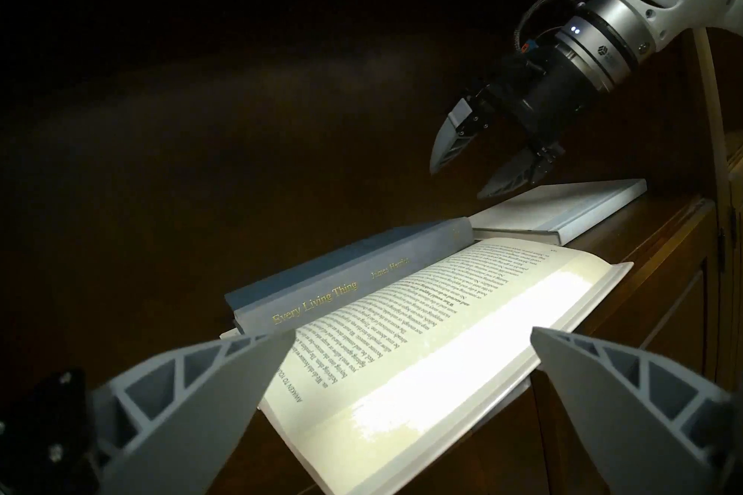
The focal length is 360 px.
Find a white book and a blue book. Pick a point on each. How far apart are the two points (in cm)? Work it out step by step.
White book: at (386, 379), depth ≈ 18.1 cm
Blue book: at (289, 298), depth ≈ 28.5 cm
Difference in the image plane ≈ 8.7 cm
Depth difference = 28.5 − 18.1 = 10.4 cm
Straight-line distance = √(difference in the image plane² + depth difference²) = √(8.7² + 10.4²) = 13.6 cm
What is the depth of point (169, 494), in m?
0.060
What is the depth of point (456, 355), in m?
0.190
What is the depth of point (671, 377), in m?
0.066
